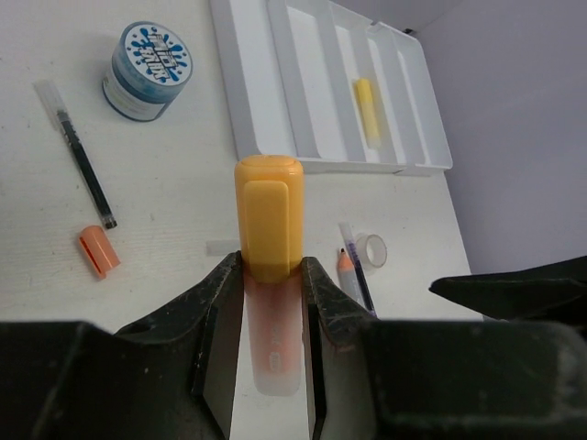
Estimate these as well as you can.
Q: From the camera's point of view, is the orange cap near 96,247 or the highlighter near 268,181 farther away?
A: The orange cap.
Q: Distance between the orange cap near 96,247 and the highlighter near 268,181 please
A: About 240 mm.
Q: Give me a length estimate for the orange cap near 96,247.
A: About 40 mm.
